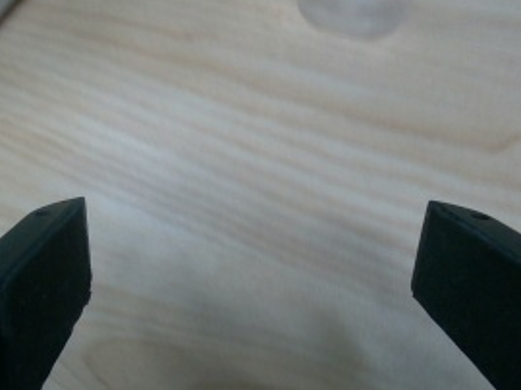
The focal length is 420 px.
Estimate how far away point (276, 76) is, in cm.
16.9
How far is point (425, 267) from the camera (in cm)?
9.0
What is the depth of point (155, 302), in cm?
12.5
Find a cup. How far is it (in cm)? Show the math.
Location: (354, 8)
Opposite edges: (300, 6), (410, 6)
Span in pixels = 410 - 300 = 110 px
Physical span ≈ 5.0 cm
Distance = focal length · physical span / span in pixels = 420 · 5.0 / 110 = 19.1 cm
